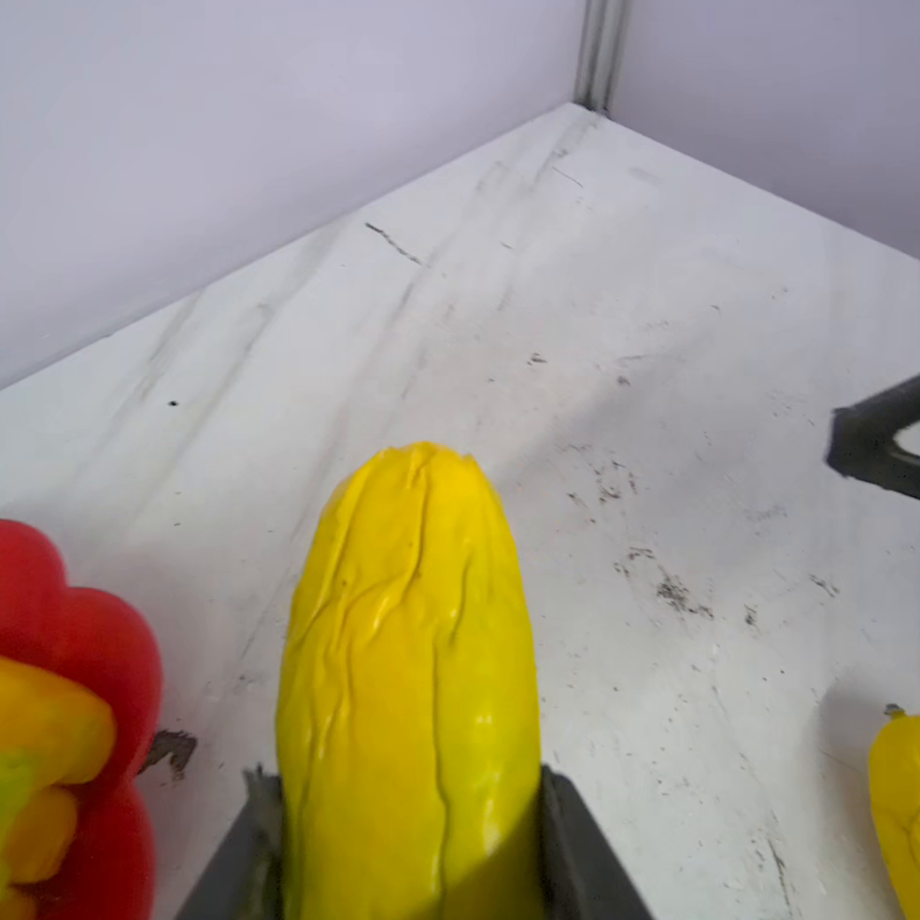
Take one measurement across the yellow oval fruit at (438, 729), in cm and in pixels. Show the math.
True size: about 4.0 cm
Endpoints: (276, 735), (537, 726)
Apparent size = sqrt((537 - 276)^2 + (735 - 726)^2) = 261 px
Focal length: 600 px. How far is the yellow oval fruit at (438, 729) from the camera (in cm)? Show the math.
Distance = focal length * true size / apparent size = 600 * 4.0 / 261 = 9.2 cm
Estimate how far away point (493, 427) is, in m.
0.367
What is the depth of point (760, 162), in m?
0.567
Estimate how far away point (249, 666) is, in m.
0.288
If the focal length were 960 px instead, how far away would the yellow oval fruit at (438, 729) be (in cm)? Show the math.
Distance = focal length * true size / apparent size = 960 * 4.0 / 261 = 14.7 cm
